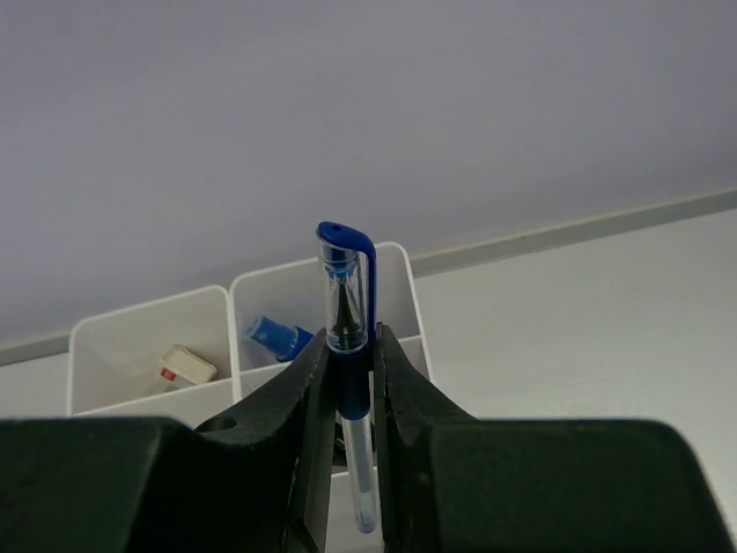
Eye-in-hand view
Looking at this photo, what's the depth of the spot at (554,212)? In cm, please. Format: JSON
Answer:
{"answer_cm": 41}
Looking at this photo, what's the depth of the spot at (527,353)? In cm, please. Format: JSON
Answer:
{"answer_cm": 33}
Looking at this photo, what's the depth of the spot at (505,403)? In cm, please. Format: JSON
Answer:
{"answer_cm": 30}
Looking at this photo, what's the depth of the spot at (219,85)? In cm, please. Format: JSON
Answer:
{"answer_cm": 31}
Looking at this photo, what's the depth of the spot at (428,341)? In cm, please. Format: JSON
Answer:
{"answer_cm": 35}
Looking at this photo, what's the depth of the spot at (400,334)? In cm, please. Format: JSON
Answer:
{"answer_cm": 27}
